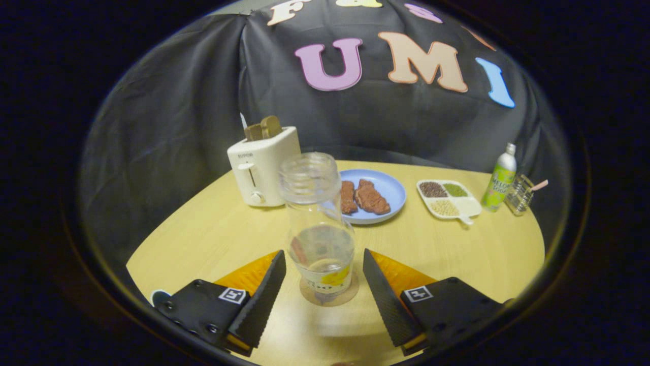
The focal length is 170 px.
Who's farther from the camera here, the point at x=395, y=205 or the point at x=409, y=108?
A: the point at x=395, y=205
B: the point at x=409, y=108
B
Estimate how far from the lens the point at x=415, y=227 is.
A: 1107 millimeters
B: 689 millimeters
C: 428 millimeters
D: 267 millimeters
D
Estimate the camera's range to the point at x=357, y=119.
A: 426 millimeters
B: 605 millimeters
B
